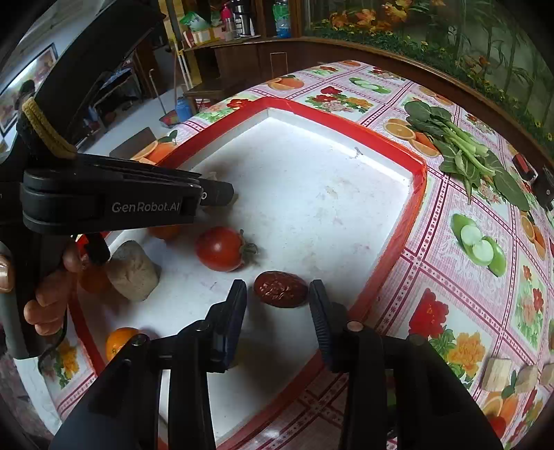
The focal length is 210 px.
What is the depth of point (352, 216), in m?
0.158
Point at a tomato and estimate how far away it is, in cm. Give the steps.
Position in the image: (222, 247)
Opposite edges: (204, 264), (242, 232)
Apparent size = √((242 - 204)² + (264 - 232)²) = 50 px
Physical size ≈ 3.2 cm
Depth = focal length × physical size / apparent size = 210 × 3.2 / 50 = 13.4 cm
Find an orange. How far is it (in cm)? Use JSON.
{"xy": [120, 336], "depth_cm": 9.3}
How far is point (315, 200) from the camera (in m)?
0.169
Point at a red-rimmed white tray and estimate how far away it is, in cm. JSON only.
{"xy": [328, 204], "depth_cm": 16.6}
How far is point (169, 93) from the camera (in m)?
2.391
